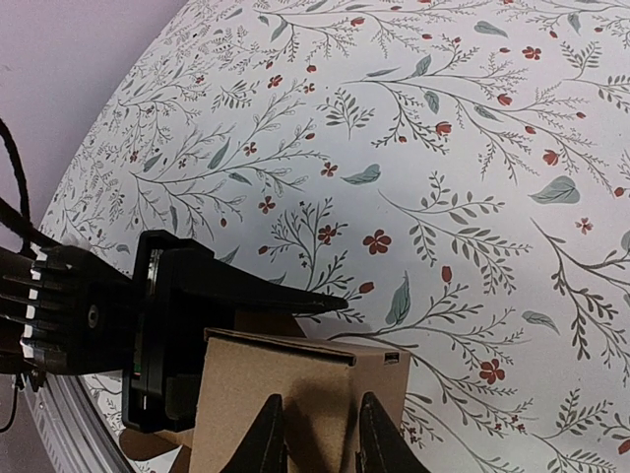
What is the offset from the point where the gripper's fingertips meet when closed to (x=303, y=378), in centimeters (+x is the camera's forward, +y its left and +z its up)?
(0.4, 0.5, 0.8)

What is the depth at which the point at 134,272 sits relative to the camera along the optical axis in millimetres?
148

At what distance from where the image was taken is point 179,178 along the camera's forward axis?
31.4 cm

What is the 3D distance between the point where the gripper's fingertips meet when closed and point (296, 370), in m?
0.014

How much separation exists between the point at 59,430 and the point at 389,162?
0.478m

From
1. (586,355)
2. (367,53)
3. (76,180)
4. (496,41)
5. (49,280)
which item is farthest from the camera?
(76,180)

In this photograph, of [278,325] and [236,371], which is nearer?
[236,371]

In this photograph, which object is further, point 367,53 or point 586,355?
point 367,53

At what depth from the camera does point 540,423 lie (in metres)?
0.133

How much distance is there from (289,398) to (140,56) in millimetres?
697

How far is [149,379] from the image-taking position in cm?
12.6

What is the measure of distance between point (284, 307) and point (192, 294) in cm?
4.2

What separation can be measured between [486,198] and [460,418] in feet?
0.427

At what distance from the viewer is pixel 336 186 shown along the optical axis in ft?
0.772

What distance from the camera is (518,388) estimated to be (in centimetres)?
14.6

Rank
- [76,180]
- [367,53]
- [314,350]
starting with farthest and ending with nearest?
1. [76,180]
2. [367,53]
3. [314,350]

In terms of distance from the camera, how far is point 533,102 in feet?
0.630

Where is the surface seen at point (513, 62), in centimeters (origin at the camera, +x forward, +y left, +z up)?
(20.7, -15.4, 13.4)

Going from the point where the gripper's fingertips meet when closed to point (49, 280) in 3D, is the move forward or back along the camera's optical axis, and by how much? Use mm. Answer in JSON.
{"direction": "back", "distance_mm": 27}

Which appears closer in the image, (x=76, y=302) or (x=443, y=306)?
(x=76, y=302)

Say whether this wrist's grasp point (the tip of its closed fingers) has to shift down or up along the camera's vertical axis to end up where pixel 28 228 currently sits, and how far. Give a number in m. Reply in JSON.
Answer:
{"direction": "up", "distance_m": 0.055}

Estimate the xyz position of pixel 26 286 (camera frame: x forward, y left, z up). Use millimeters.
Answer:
(64, 75, -13)

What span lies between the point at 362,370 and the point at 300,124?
0.219 metres

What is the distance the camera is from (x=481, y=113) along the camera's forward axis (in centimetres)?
20.6

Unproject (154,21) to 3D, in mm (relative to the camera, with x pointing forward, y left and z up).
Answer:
(531, 329, 432)

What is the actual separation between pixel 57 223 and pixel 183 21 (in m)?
0.406

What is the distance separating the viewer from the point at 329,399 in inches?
3.61
